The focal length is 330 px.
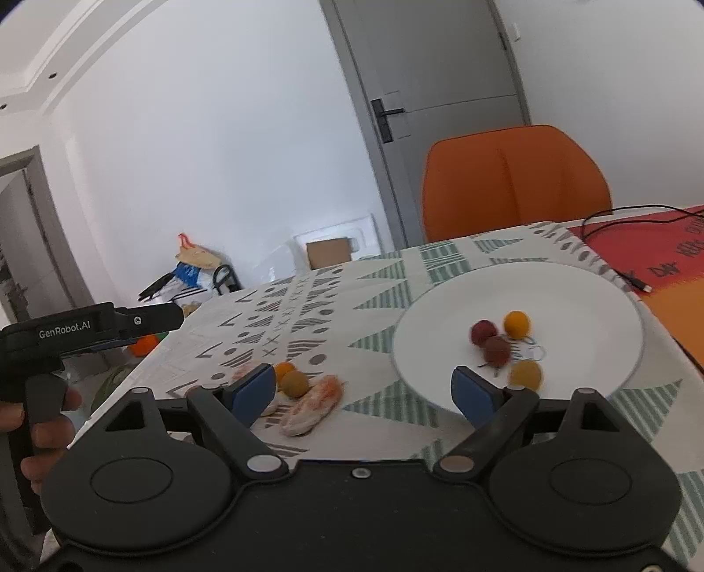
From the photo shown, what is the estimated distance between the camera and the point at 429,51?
129.7cm

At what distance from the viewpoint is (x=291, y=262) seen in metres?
1.690

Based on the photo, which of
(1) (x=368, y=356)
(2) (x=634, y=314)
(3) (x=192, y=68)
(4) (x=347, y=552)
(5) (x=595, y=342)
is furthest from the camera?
(3) (x=192, y=68)

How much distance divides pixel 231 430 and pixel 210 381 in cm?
32.4

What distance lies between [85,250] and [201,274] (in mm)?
1295

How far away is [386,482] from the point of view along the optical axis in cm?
5.2

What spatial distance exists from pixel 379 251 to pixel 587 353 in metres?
1.590

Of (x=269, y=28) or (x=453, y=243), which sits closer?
(x=453, y=243)

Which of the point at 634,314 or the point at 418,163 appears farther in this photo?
the point at 418,163

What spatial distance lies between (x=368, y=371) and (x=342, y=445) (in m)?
0.083

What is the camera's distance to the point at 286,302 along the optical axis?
1.608 ft

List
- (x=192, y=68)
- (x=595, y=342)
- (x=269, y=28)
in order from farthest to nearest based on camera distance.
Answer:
(x=192, y=68) > (x=269, y=28) > (x=595, y=342)

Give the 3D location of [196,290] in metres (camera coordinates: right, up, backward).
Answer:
(-0.987, 0.003, -1.797)

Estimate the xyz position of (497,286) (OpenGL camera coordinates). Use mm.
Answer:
(135, 5, -309)

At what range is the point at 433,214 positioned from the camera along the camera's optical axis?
688mm

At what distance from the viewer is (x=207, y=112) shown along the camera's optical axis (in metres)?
1.533

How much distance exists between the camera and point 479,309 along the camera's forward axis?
0.303m

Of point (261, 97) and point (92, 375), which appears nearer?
point (261, 97)

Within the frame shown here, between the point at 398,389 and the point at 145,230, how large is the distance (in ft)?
7.492

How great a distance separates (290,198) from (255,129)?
443 millimetres

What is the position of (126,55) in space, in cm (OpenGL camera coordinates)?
(-159.1, 159.5, -134.0)

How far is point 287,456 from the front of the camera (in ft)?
0.744

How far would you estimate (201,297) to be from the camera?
1832 mm
